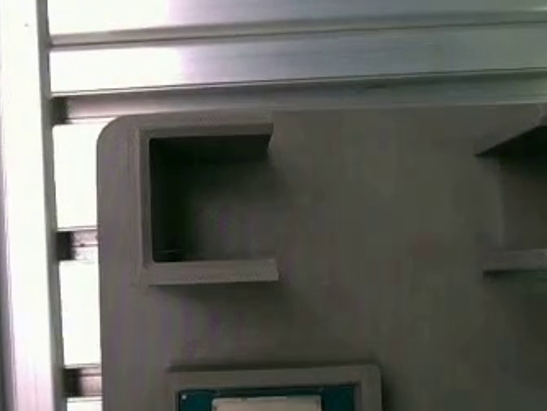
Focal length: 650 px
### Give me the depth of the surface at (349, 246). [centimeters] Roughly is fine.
It's 19 cm away.

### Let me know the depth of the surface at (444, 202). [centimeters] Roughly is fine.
I'd say 19 cm.

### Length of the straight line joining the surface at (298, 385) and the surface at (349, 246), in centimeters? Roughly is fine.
Estimated: 4 cm.

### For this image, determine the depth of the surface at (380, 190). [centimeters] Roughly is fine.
The camera is 19 cm from the surface at (380, 190).

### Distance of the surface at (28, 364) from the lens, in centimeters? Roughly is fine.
It's about 18 cm away.

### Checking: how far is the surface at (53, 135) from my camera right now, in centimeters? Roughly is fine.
I'd say 19 cm.

